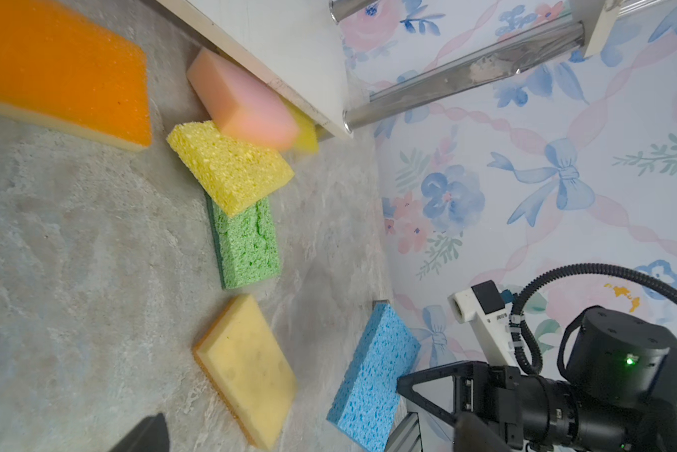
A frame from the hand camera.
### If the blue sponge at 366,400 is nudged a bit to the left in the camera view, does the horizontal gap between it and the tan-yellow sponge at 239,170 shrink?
Yes.

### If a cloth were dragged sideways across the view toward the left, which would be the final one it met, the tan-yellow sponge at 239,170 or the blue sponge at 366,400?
The tan-yellow sponge.

